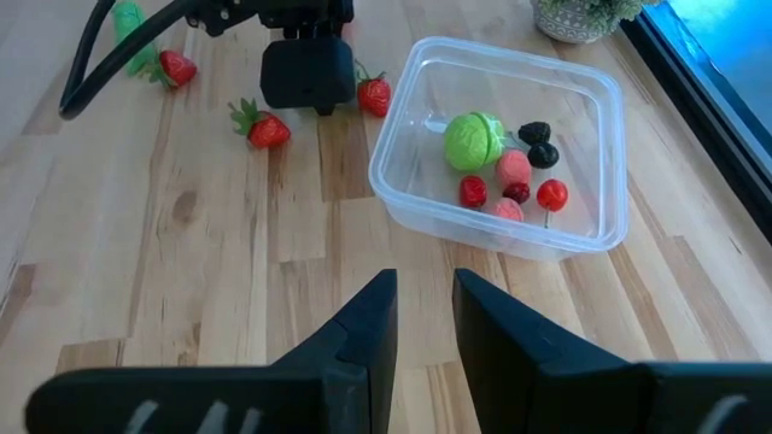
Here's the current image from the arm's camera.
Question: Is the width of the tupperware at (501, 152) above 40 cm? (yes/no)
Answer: No.

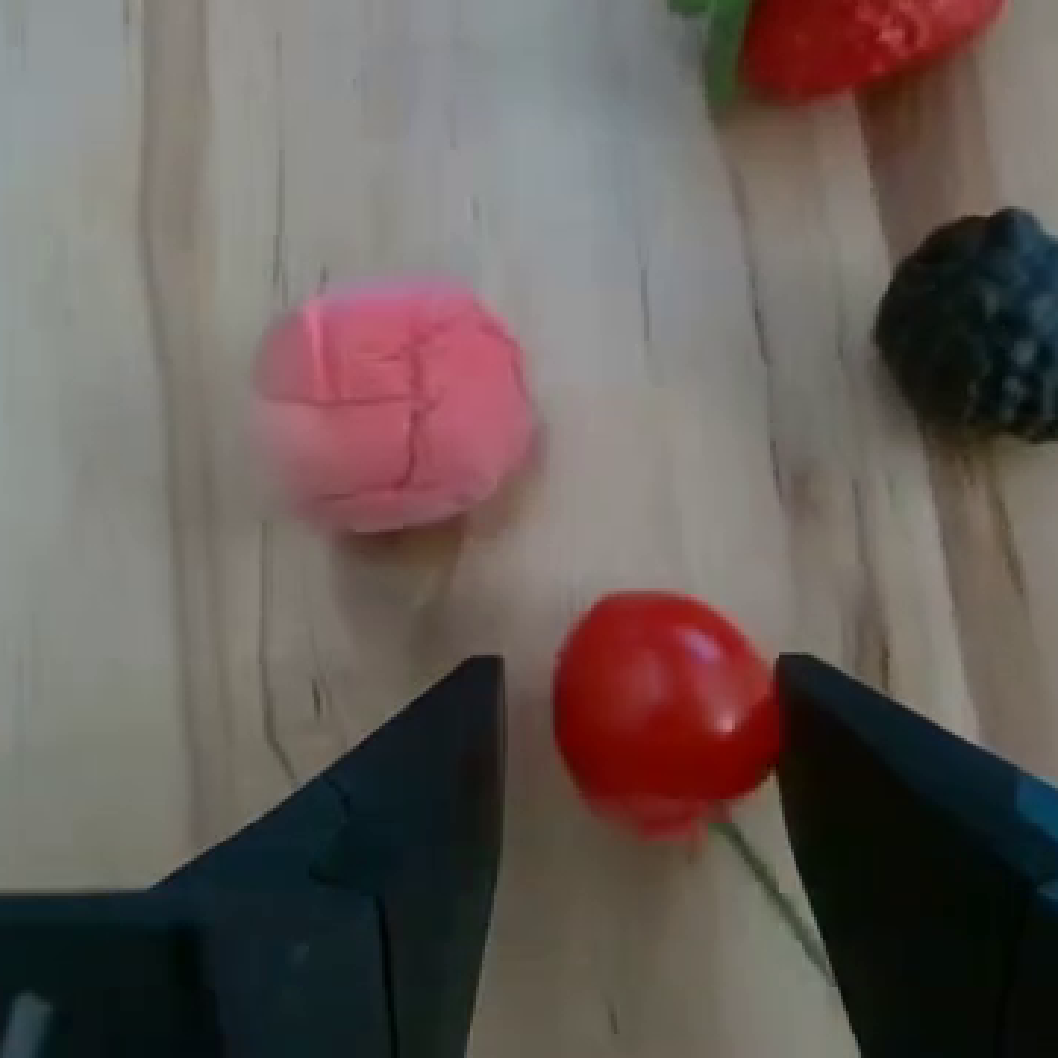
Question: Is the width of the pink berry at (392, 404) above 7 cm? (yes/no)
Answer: No.

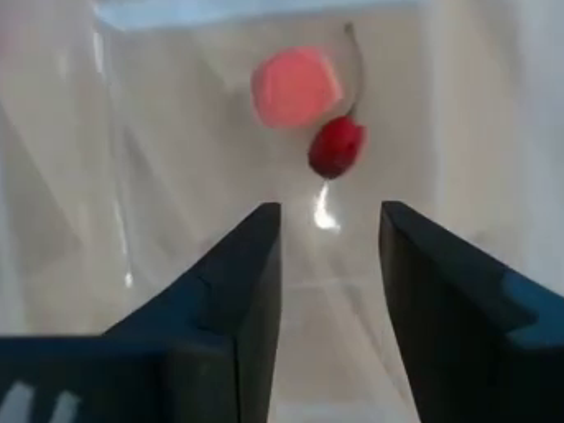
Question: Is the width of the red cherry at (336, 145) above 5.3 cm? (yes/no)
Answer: No.

